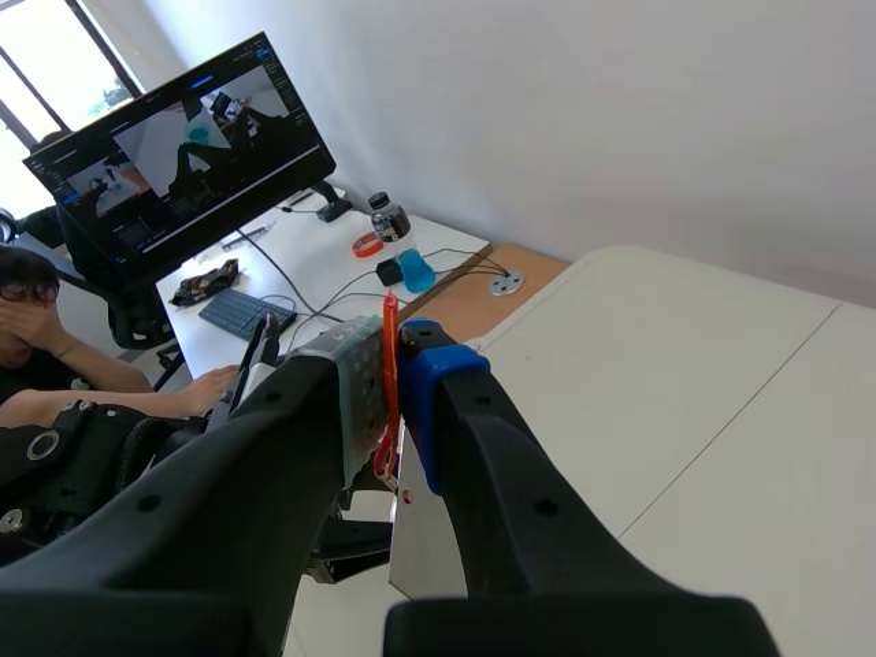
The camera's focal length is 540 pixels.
Query: To reach the blue liquid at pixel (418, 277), which way would the monitor need to slide across the image, right or left?
Result: right
Query: What should the robot do to move the keyboard at pixel (233, 311) to where the blue liquid at pixel (418, 277) is? Give the distances along the camera's left/right, up/down and forward/back.
Result: right: 504 millimeters, up: 67 millimeters and back: 260 millimeters
Query: Up or down: where is the monitor in the image relative to the keyboard at pixel (233, 311)?
Result: up
